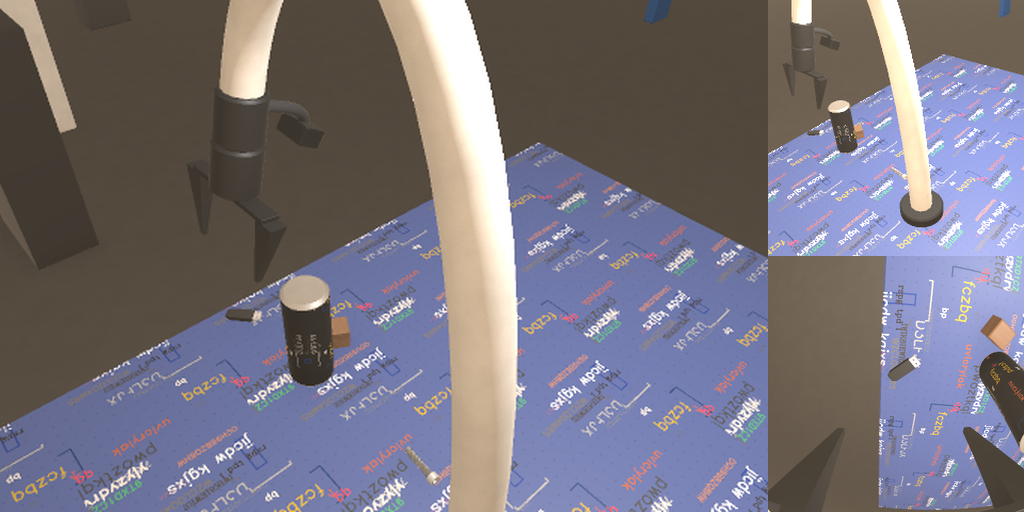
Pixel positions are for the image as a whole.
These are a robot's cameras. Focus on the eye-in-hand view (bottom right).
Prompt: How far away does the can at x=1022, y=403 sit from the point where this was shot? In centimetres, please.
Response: Roughly 13.5 centimetres from the viewpoint.

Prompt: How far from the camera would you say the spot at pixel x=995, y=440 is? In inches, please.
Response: Looks like 12.1 inches.

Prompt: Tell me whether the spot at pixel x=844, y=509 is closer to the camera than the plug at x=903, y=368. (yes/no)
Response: No

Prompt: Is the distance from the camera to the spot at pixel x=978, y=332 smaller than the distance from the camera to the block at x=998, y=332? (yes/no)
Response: No

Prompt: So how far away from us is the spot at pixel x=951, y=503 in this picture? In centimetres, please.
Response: It's roughly 45.9 centimetres from the lens.

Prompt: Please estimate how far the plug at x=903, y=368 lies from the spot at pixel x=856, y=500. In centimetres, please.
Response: It's about 222.8 centimetres.

